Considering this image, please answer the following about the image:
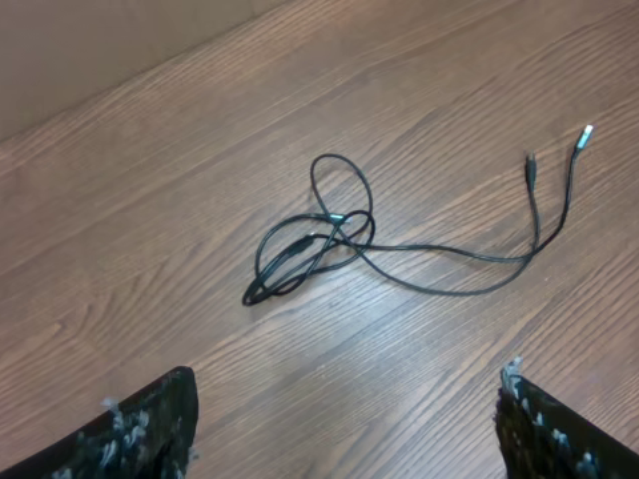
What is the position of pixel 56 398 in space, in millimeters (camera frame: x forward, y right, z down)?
(502, -291, 177)

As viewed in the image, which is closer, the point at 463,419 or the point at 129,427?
the point at 129,427

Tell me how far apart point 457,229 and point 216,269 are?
298mm

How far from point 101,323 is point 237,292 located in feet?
0.525

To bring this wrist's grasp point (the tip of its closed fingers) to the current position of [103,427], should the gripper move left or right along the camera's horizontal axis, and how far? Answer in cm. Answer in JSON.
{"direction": "left", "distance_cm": 4.0}

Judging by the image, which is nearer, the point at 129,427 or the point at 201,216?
the point at 129,427

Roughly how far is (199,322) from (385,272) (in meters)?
0.226

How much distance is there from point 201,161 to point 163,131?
7.0 centimetres

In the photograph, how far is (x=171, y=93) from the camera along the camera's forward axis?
23.64 inches

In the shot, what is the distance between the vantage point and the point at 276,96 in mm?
591

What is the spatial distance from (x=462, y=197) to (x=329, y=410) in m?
0.302

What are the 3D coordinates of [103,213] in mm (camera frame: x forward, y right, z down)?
(559, -268, -32)

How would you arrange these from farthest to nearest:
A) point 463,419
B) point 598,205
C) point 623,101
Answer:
point 623,101 → point 598,205 → point 463,419

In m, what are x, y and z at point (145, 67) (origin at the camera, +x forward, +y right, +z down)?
(0.607, -0.235, -0.235)

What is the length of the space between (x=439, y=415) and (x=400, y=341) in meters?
0.092

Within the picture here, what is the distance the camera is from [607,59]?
57.9 centimetres

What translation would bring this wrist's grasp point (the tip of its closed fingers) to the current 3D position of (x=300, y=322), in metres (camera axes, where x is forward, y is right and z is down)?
(0.413, -0.028, 0.063)

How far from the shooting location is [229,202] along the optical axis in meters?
0.553

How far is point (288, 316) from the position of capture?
0.511m

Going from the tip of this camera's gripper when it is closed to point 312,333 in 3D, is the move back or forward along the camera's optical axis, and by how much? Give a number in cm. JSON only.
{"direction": "forward", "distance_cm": 40.9}

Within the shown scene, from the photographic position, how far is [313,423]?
478mm

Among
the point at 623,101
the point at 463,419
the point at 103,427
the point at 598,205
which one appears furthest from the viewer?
the point at 623,101

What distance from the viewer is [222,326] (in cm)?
51.2

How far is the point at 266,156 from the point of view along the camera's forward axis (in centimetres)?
56.8

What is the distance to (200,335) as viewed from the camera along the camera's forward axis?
51.1cm

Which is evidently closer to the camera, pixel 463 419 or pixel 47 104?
pixel 463 419

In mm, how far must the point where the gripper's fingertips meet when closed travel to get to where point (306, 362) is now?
415
